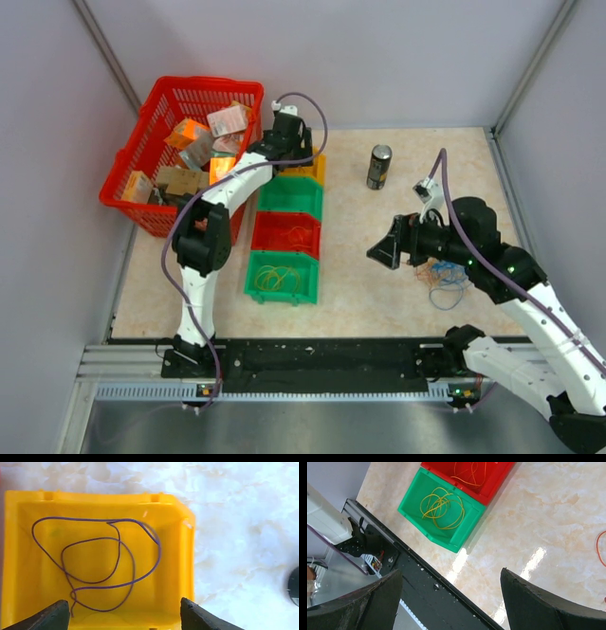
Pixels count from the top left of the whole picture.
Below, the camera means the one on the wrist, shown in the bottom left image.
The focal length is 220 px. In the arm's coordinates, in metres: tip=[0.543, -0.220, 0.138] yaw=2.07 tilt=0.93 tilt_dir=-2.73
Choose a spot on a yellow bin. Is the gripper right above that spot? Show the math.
Yellow bin: at (14, 553)
Where the gripper would land: (113, 598)
Error right in the image ~ -0.085 m
Error up in the image ~ 0.039 m
Image right, in the arm's axes = (cos(yaw), sin(yaw)) = (cos(2.07), sin(2.07)) = (-0.479, 0.878)
Image up, in the arm's axes = (-sin(yaw), cos(yaw)) = (-0.878, -0.479)
Move = error right * image right + error up * image up = -0.085 * (-0.479, 0.878) + 0.039 * (-0.878, -0.479) = (0.006, -0.093) m
Target = tip + move = (0.543, -0.220) + (0.006, -0.093) = (0.549, -0.313) m
Distance to move = sqrt(0.006**2 + (-0.093)**2) = 0.093 m
Lined up (within 0.02 m)? 0.093 >= 0.02, so no
